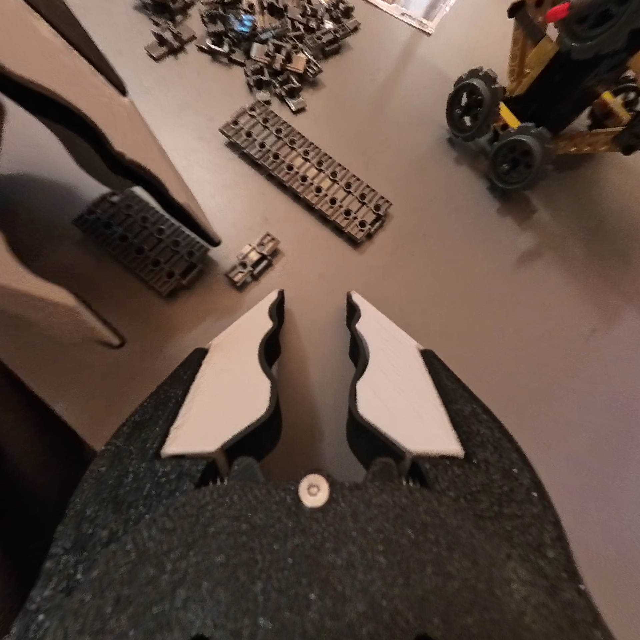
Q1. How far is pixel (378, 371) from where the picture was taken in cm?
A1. 8.5 centimetres.

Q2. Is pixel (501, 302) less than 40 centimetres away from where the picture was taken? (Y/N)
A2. Y.

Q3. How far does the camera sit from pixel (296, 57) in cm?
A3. 19.1 centimetres.

